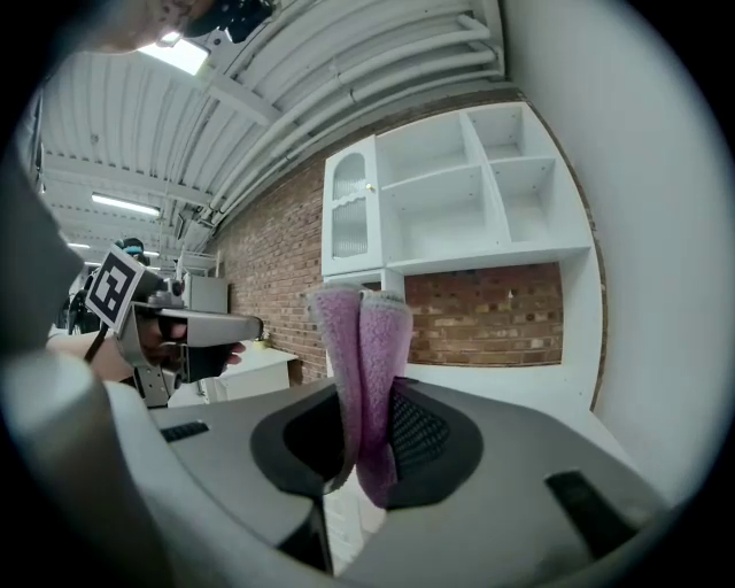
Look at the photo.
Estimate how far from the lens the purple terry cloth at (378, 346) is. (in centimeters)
9.1 cm, roughly.
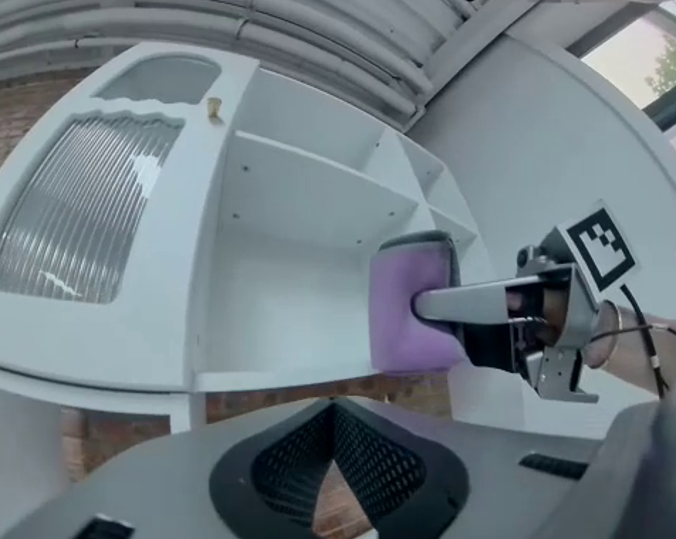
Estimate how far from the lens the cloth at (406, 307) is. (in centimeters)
18.5 cm, roughly.
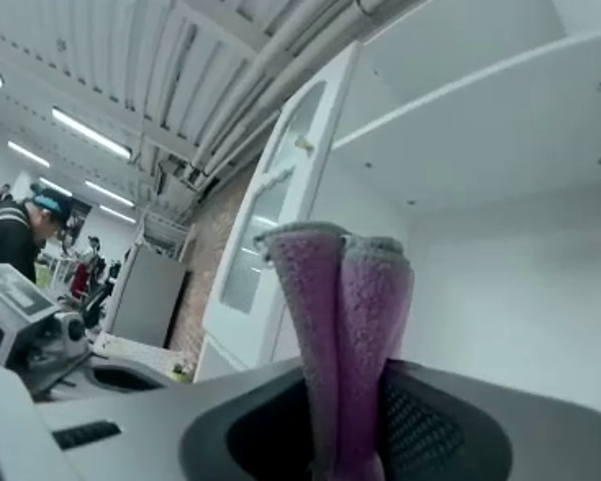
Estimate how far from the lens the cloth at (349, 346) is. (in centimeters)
8.7 cm, roughly.
